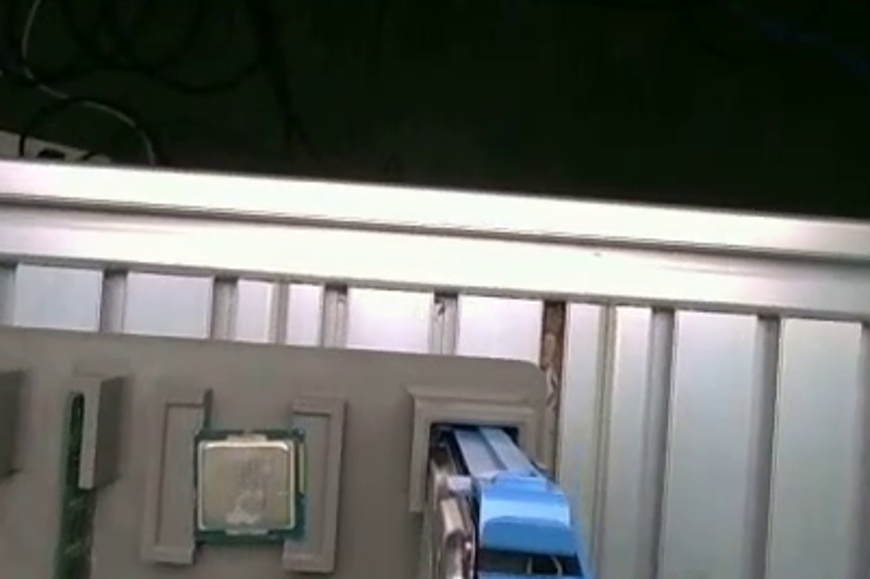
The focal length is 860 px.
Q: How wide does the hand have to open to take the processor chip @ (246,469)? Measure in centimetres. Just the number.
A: 3.4
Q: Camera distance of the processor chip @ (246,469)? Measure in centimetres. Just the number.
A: 28.9
